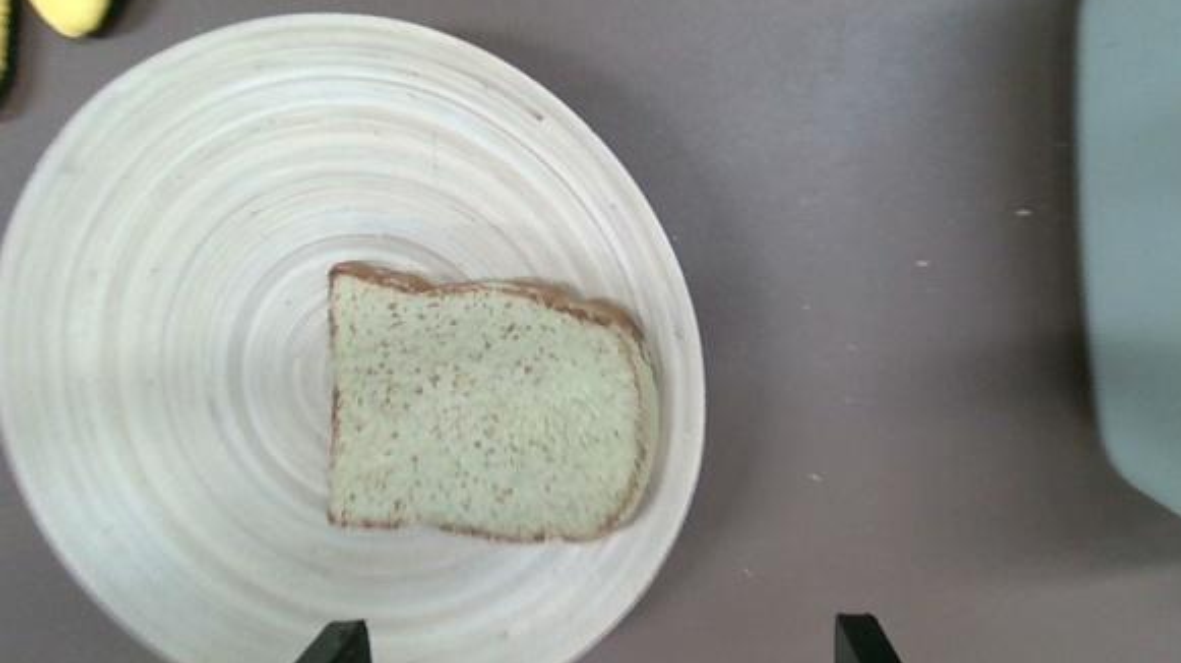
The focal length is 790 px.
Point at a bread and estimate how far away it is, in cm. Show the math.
Pixel: (499, 403)
Endpoints: (333, 392), (657, 422)
Apparent span = sqrt((657 - 333)^2 + (422 - 392)^2) = 325 px
Physical span: about 14.3 cm
Distance = focal length * physical span / apparent span = 790 * 14.3 / 325 = 34.8 cm
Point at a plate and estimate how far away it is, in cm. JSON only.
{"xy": [277, 149], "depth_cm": 32.9}
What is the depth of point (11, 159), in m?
0.366
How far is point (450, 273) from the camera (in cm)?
34.6
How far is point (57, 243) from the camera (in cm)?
33.5
